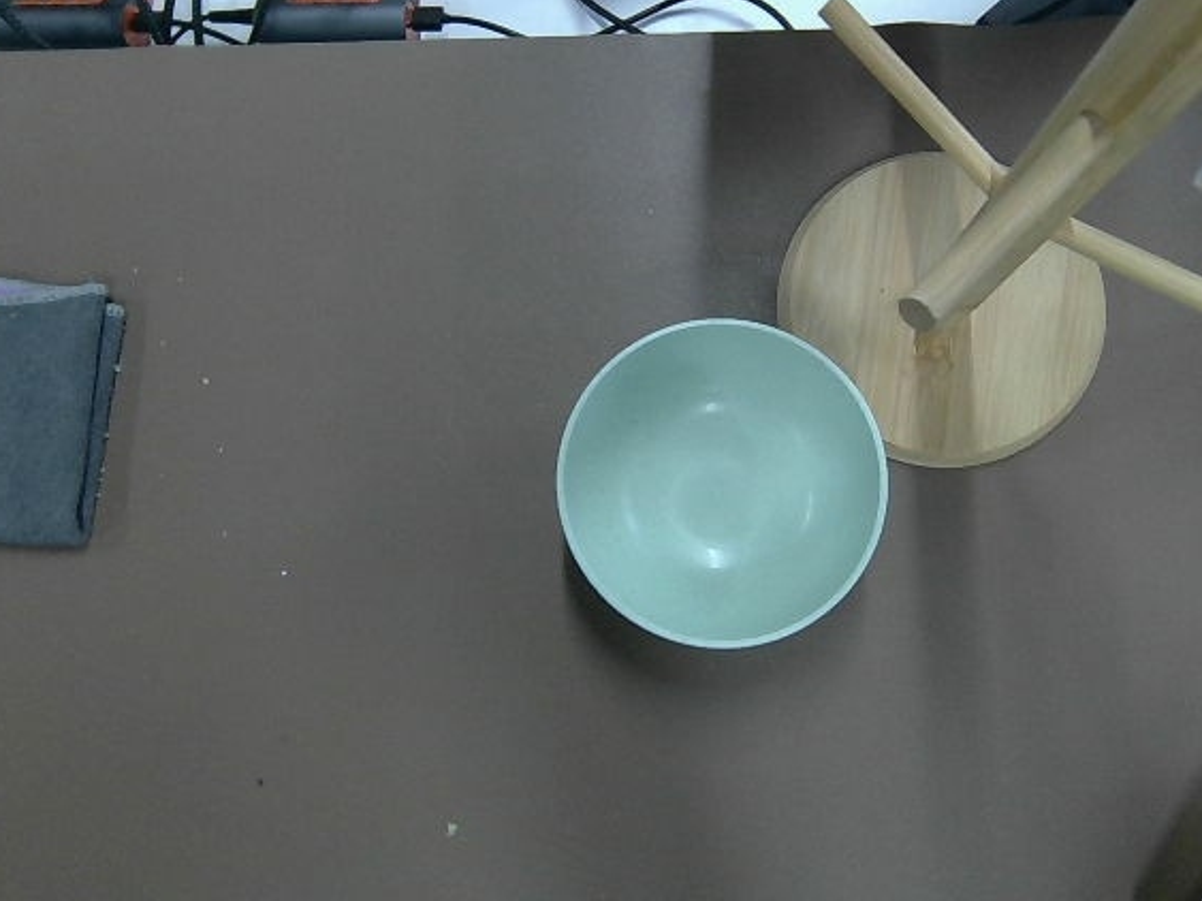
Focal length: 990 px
The range from the camera to the green bowl is 45 cm.
The physical width of the green bowl comes out to 13 cm.
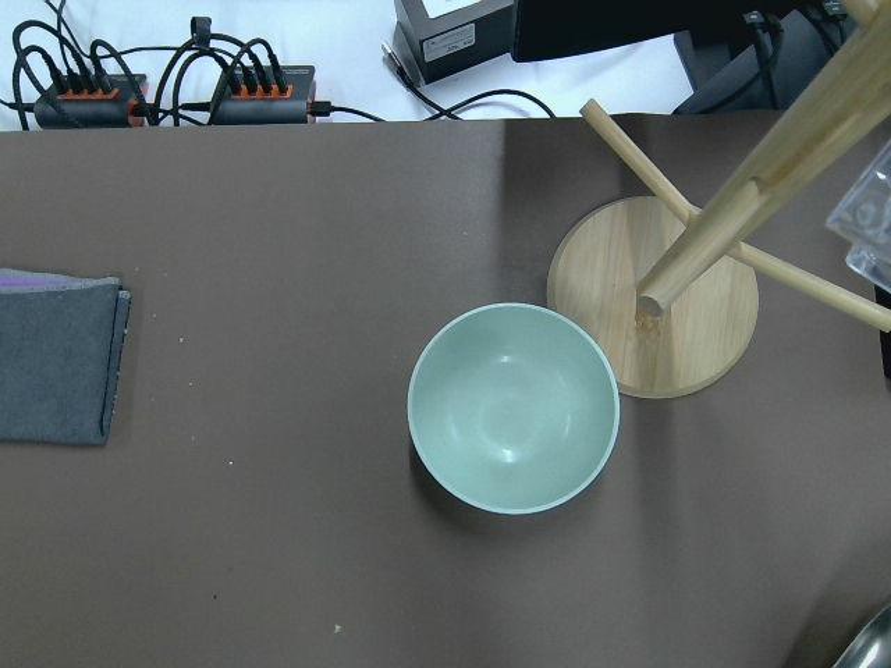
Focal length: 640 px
The range from the camera to the green bowl is 46 cm.
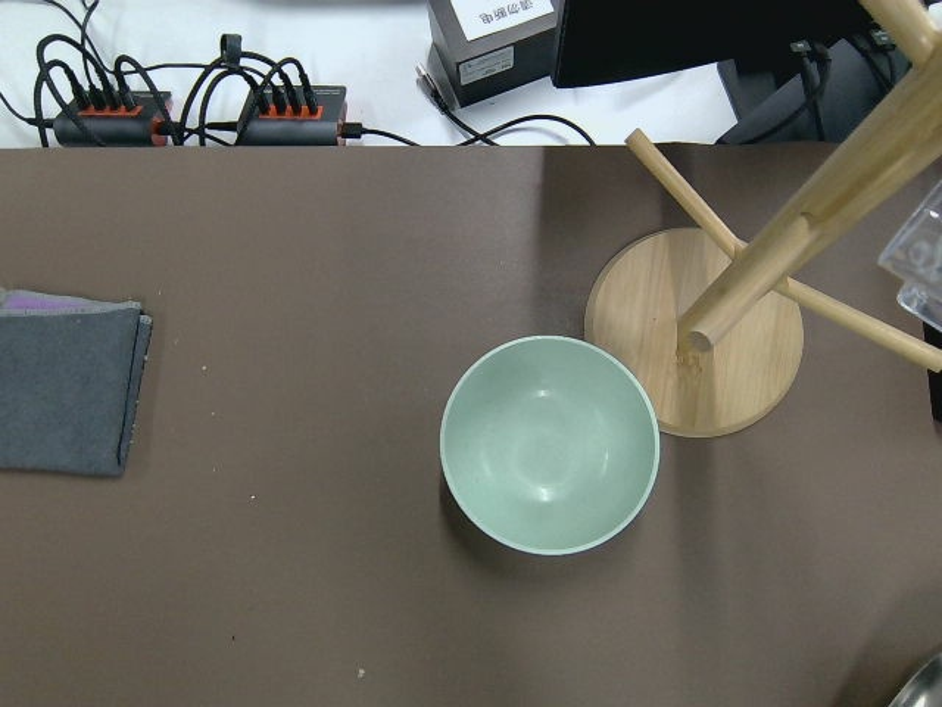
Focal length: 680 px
The range from the camera to the green bowl is 47 cm.
